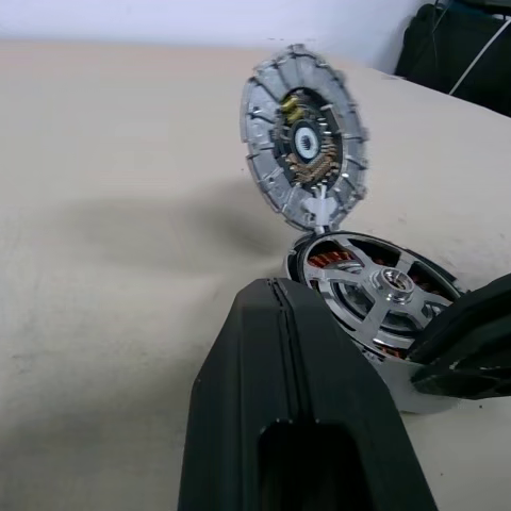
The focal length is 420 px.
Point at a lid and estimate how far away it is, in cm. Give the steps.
Pixel: (303, 133)
Edge pixels: (271, 59), (338, 224)
Size in pixels = √((338 - 271)² + (224 - 59)²) = 178 px
Actual size ≈ 8.3 cm
Depth = focal length × actual size / size in pixels = 420 × 8.3 / 178 = 19.6 cm
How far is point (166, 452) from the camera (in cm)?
13.5
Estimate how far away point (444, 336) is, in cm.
13.5
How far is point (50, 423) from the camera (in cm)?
13.7
